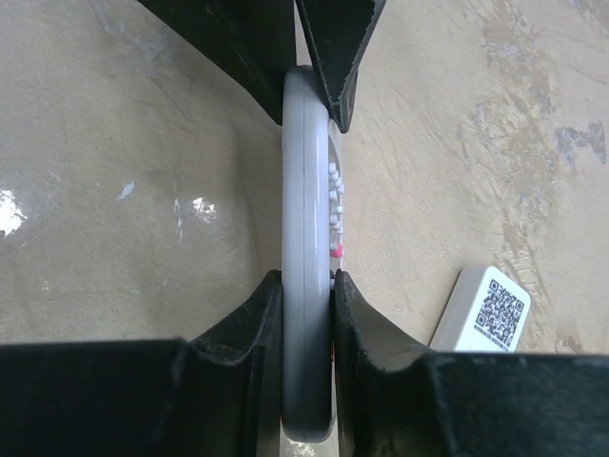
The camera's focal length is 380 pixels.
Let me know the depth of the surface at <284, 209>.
0.129 meters

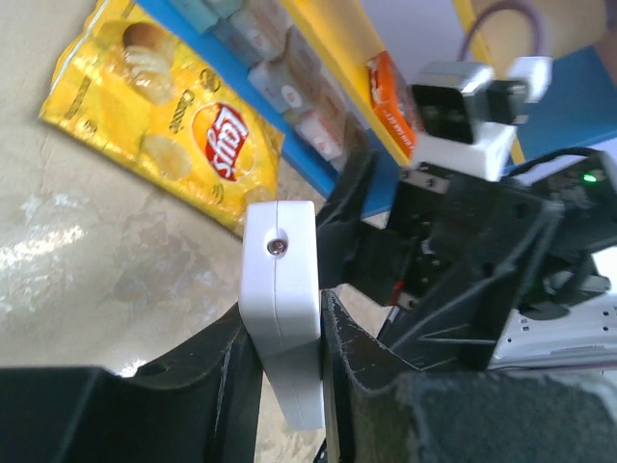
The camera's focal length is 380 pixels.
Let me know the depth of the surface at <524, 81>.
0.197 meters

